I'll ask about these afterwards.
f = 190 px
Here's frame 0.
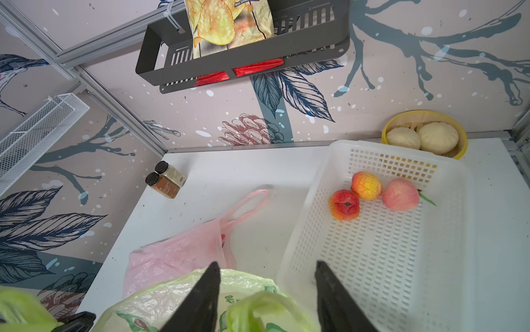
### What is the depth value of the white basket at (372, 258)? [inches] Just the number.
15.5

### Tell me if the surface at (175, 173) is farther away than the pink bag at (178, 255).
yes

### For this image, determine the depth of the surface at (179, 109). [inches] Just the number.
27.1

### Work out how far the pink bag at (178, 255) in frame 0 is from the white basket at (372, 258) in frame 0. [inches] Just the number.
19.4

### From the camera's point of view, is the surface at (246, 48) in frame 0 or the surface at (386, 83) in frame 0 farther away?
surface at (386, 83) in frame 0

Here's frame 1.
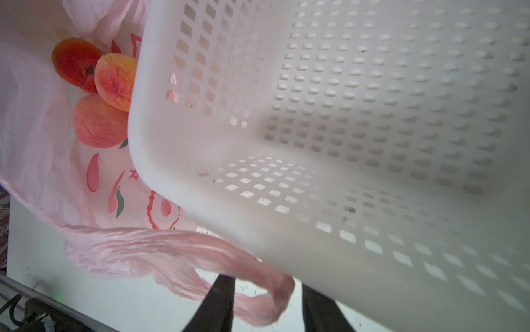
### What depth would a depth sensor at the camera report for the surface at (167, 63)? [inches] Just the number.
4.7

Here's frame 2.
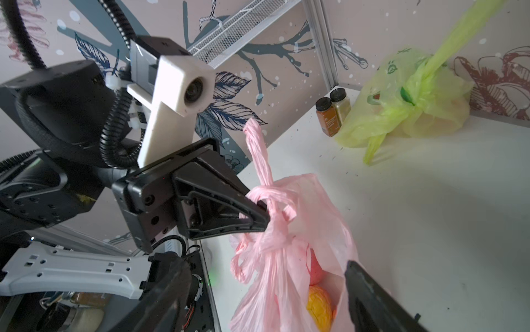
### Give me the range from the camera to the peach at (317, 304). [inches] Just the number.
11.8

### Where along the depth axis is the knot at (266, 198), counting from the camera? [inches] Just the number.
5.6

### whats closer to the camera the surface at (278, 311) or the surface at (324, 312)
surface at (278, 311)

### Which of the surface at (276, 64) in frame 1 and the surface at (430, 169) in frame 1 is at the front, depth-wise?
surface at (430, 169) in frame 1

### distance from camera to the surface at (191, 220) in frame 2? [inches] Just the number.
6.3

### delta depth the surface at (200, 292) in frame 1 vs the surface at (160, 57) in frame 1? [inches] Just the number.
1.4

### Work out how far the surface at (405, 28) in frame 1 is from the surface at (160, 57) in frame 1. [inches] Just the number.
7.3

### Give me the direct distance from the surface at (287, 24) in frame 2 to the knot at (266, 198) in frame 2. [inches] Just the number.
26.0

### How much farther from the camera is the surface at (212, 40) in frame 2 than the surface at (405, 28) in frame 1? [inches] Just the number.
13.9

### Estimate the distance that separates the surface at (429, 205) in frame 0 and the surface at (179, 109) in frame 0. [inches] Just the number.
30.7

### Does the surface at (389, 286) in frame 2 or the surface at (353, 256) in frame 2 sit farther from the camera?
surface at (389, 286) in frame 2

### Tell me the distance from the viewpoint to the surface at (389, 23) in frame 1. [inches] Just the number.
6.0

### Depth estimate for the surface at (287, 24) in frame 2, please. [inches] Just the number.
24.2

